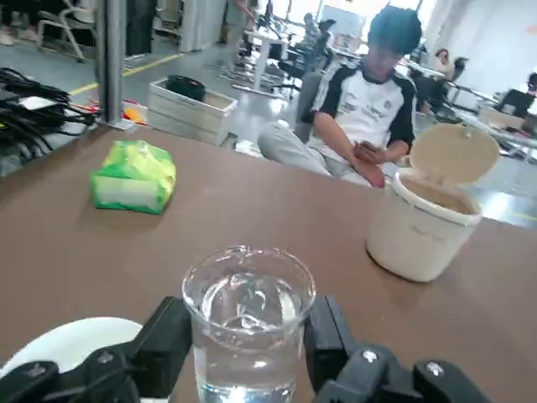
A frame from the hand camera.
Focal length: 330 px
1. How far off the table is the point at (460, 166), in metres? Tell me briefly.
The point at (460, 166) is 0.169 m above the table.
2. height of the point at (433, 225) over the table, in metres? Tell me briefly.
Measured up from the table, the point at (433, 225) is at 0.107 m.
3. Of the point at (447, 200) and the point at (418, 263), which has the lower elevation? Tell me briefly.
The one that's lower is the point at (418, 263).
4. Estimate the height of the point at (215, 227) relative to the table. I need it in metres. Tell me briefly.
The point at (215, 227) is 0.000 m above the table.
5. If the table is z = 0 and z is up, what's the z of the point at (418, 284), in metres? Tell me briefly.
Measured up from the table, the point at (418, 284) is at 0.000 m.
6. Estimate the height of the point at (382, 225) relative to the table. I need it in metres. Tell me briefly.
Measured up from the table, the point at (382, 225) is at 0.064 m.
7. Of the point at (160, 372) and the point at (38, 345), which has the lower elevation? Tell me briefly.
The one that's lower is the point at (38, 345).
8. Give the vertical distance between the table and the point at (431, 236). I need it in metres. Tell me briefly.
Relative to the table, the height of the point at (431, 236) is 0.091 m.
